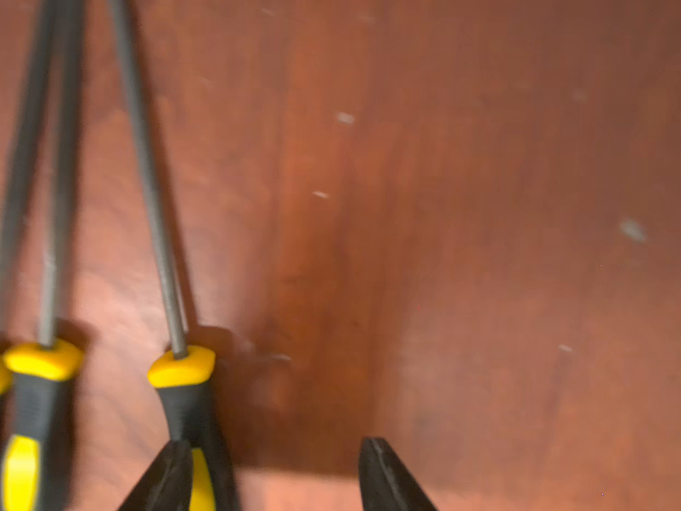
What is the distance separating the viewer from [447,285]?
103 mm

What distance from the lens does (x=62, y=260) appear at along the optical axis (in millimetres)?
91

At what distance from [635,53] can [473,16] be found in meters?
0.038

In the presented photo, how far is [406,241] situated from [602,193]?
4.8cm

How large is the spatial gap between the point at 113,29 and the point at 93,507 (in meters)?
0.132

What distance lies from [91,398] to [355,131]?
0.104 m

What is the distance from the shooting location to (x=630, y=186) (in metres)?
0.103

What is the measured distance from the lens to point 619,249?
0.347 ft

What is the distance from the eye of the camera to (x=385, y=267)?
10.0cm

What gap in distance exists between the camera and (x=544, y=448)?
0.116m

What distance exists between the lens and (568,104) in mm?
97

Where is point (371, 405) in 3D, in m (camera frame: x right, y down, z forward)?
(0.008, 0.040, 0.108)

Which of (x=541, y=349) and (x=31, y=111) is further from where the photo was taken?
(x=541, y=349)

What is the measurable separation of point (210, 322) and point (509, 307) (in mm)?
80

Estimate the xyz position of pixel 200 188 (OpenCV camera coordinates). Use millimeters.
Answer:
(-37, -16, 91)

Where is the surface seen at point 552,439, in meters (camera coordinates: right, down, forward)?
(0.058, 0.049, 0.116)

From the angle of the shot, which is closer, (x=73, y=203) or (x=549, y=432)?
(x=73, y=203)

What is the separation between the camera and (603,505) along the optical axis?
0.398 ft

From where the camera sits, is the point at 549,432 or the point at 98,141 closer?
the point at 98,141

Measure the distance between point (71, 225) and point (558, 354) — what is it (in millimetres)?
136

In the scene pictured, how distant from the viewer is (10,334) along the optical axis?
9.4 centimetres
